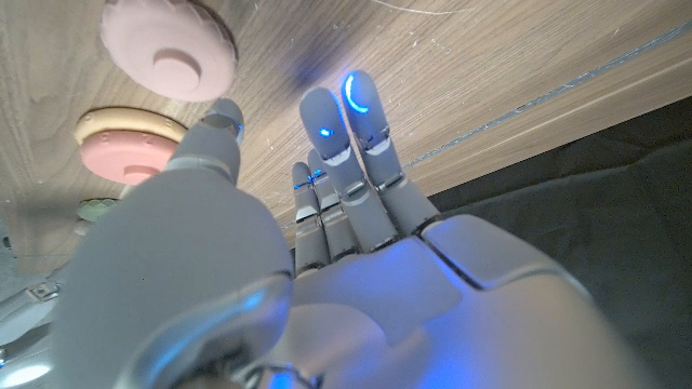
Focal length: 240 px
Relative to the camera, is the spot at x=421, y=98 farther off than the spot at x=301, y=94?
yes

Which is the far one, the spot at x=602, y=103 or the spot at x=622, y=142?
the spot at x=622, y=142

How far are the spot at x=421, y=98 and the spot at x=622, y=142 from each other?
46.5 centimeters

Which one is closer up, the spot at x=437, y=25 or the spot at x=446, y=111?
the spot at x=437, y=25

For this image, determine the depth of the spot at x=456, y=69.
24.3 centimeters

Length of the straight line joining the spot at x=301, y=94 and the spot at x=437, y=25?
12.7 centimeters

